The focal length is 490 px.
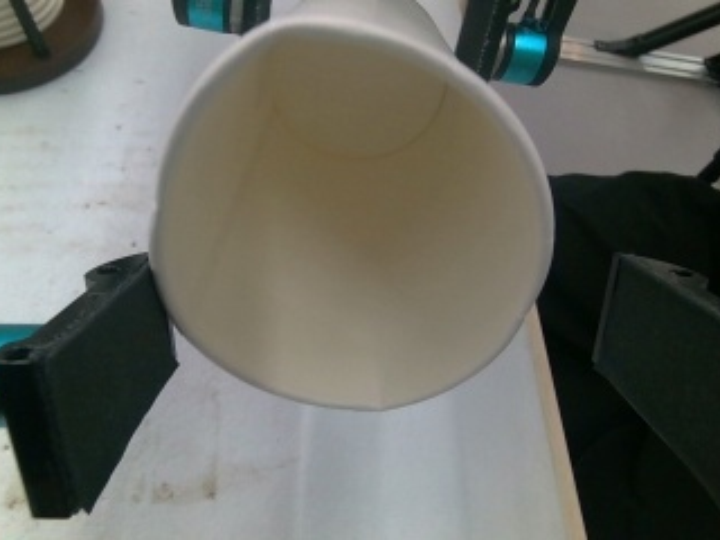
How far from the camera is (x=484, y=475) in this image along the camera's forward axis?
0.199 meters

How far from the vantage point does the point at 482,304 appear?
0.107 metres

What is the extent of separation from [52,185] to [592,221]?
36.3cm

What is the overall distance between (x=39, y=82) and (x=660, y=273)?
283mm

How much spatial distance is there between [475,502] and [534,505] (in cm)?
2.4

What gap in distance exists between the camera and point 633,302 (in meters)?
0.094

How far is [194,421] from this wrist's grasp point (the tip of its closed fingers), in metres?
0.116

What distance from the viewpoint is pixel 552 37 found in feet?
0.406

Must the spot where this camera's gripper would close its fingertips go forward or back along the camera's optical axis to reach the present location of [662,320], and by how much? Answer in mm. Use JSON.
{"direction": "back", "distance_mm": 26}

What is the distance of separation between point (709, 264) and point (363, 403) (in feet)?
1.257

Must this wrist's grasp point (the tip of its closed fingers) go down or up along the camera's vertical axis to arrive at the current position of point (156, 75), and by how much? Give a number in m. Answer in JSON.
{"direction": "up", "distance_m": 0.113}

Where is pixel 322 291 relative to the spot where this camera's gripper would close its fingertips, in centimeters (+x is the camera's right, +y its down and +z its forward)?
(-1.5, -0.1, 1.4)

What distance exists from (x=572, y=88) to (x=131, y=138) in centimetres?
112.9

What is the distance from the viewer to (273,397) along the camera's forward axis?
19.8 centimetres

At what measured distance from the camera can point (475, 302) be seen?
0.108 m

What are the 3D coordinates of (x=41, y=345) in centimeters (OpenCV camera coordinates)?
(-4.2, 1.0, 6.2)

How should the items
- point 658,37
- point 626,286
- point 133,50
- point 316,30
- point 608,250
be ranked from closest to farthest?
1. point 316,30
2. point 626,286
3. point 133,50
4. point 608,250
5. point 658,37

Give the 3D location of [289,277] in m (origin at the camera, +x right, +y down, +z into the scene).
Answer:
(-0.019, 0.002, 0.126)

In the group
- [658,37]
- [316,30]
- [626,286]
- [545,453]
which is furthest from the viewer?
[658,37]

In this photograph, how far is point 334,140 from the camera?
0.514 feet

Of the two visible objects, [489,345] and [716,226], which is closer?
[489,345]

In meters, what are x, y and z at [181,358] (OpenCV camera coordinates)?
(-0.074, 0.037, 0.198)

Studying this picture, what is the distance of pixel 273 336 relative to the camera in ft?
0.376

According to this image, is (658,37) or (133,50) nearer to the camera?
(133,50)

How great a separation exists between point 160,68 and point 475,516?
268 mm

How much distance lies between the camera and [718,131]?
113.5cm

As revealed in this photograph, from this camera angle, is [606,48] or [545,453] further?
[606,48]
